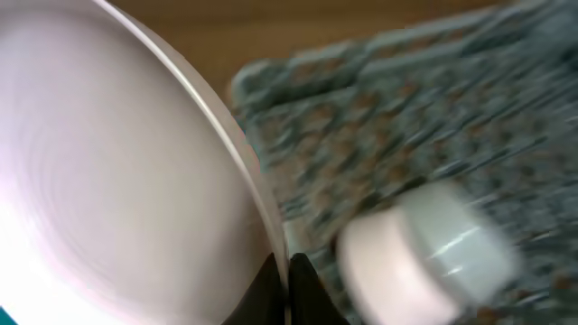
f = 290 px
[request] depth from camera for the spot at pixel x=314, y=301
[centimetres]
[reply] 6.2 centimeters
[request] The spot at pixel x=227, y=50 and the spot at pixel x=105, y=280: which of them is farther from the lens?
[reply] the spot at pixel x=227, y=50
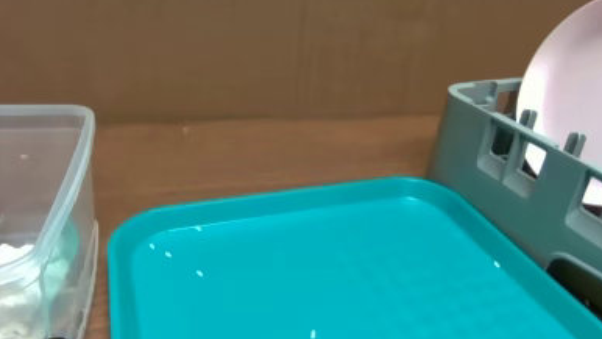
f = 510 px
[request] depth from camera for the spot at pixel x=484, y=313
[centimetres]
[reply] 34.6 centimeters
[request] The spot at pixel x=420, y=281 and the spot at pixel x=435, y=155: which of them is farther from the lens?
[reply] the spot at pixel x=435, y=155
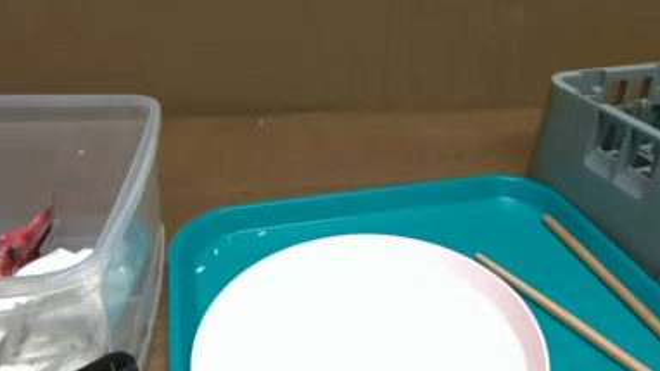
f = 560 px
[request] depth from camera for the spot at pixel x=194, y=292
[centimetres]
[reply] 36.5 centimeters
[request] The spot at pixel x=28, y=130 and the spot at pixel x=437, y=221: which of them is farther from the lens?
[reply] the spot at pixel x=437, y=221
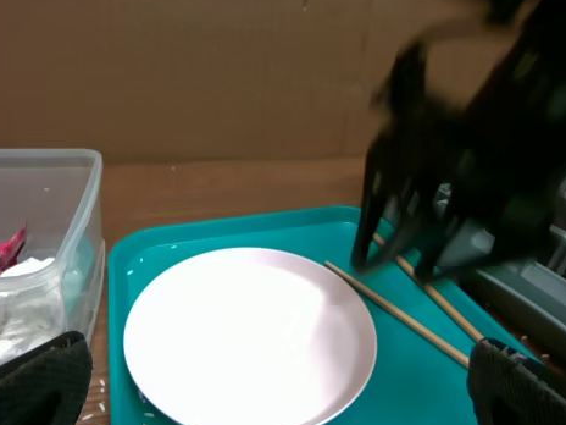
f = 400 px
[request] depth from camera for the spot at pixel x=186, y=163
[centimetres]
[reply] 59.7 centimeters
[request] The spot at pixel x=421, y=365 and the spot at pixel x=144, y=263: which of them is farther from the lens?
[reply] the spot at pixel x=144, y=263
